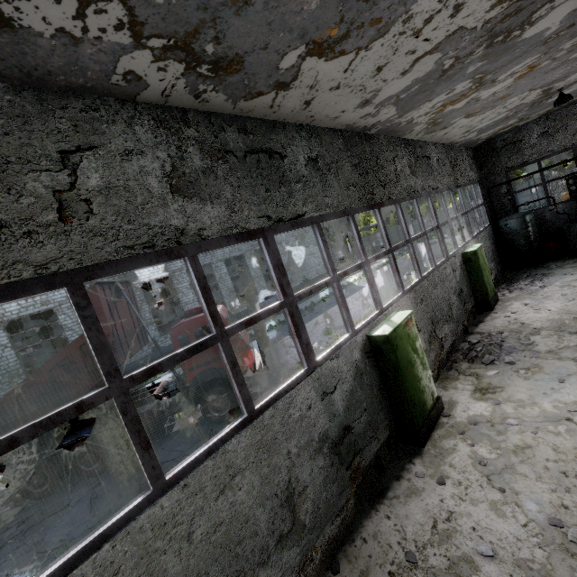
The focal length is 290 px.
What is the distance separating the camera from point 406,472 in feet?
17.8

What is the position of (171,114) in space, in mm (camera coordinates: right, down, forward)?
(-1533, -2291, 3789)

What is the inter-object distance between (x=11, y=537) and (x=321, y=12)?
1311cm

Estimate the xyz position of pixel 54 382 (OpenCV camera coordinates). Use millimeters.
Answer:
(-7172, 2888, 8844)

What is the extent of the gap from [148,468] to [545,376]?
8.26 metres

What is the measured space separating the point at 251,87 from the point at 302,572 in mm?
6770

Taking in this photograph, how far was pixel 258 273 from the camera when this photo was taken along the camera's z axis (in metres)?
34.4

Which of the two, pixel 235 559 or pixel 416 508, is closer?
pixel 235 559

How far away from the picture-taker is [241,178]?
14.4 feet

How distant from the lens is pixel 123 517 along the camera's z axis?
278 cm

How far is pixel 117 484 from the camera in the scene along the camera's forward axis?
28.0ft

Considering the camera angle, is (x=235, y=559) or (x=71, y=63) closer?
(x=71, y=63)

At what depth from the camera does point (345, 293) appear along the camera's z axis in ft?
84.8

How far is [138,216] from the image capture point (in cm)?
329

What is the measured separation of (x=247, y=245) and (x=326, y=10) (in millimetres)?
31368

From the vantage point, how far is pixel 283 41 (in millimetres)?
3377

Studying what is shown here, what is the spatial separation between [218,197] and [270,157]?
1.45m

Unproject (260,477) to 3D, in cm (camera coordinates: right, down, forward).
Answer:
(-37, 249, 380)

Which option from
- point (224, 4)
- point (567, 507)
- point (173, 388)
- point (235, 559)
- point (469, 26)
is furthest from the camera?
point (173, 388)

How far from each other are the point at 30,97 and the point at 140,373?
2.92 metres

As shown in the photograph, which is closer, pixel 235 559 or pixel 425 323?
pixel 235 559

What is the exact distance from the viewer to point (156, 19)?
258cm

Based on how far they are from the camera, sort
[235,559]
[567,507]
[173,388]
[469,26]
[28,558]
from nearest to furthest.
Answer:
1. [235,559]
2. [567,507]
3. [469,26]
4. [28,558]
5. [173,388]
